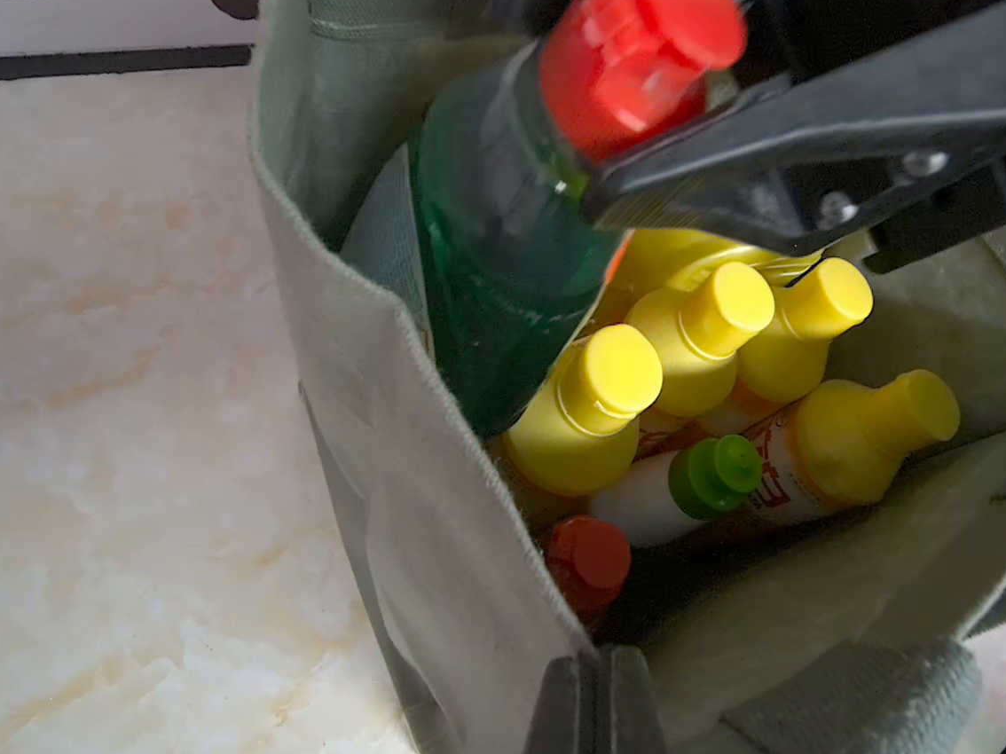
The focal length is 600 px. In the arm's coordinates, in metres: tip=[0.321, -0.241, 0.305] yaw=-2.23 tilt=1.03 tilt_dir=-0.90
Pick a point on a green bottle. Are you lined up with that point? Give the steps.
Green bottle: pixel (509, 244)
Where the gripper would land, going straight down: (395, 712)
Gap right in the image ≈ -0.018 m (measured parallel to the ground, though from here the point appears right of the landing spot)
Gap up in the image ≈ 0.080 m
Image right, in the arm's axes = (cos(yaw), sin(yaw)) = (cos(-2.23), sin(-2.23)) = (-0.612, -0.790)
Image up, in the arm's axes = (-sin(yaw), cos(yaw)) = (0.790, -0.612)
Move = gap right × image right + gap up × image up = -0.018 × (-0.612, -0.790) + 0.080 × (0.790, -0.612) = (0.074, -0.035) m
Target = tip + move = (0.321, -0.241) + (0.074, -0.035) = (0.395, -0.276) m
Distance to move = √(0.074² + (-0.035)²) = 0.082 m
Lined up (within 0.02 m)? 0.082 ≥ 0.02, so no
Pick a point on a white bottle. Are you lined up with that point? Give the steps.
White bottle: pixel (636, 503)
Where the gripper would land, going straight down: (395, 712)
Gap right in the image ≈ 0.076 m
Gap up in the image ≈ 0.074 m
Image right, in the arm's axes = (cos(yaw), sin(yaw)) = (cos(-2.23), sin(-2.23)) = (-0.612, -0.790)
Image up, in the arm's axes = (-sin(yaw), cos(yaw)) = (0.790, -0.612)
Move = gap right × image right + gap up × image up = 0.076 × (-0.612, -0.790) + 0.074 × (0.790, -0.612) = (0.012, -0.105) m
Target = tip + move = (0.321, -0.241) + (0.012, -0.105) = (0.333, -0.346) m
Distance to move = √(0.012² + (-0.105)²) = 0.106 m
Lined up (within 0.02 m)? 0.106 ≥ 0.02, so no
